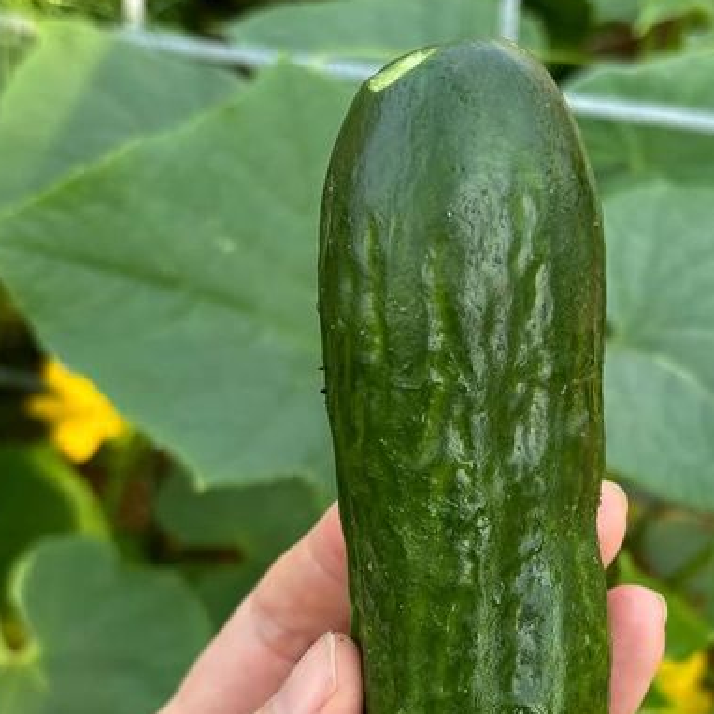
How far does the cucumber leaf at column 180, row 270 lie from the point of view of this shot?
approx. 0.525 metres
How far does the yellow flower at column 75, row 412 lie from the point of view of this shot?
approx. 0.611 metres
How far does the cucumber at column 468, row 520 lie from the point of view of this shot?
approx. 0.421 metres
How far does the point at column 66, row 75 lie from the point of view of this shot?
approx. 0.558 metres
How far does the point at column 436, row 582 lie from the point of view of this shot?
approx. 0.424 metres
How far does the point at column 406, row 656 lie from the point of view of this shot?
approx. 0.429 metres
